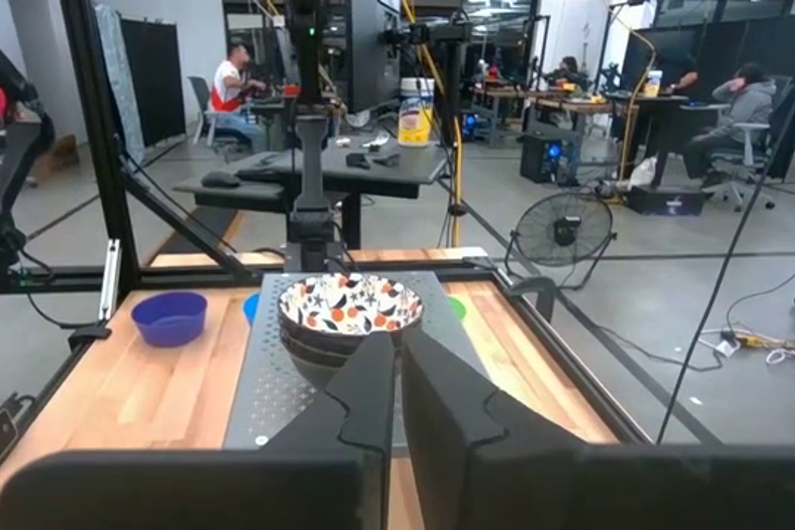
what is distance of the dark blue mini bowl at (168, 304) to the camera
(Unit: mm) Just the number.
820
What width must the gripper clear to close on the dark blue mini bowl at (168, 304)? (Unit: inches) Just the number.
4.6
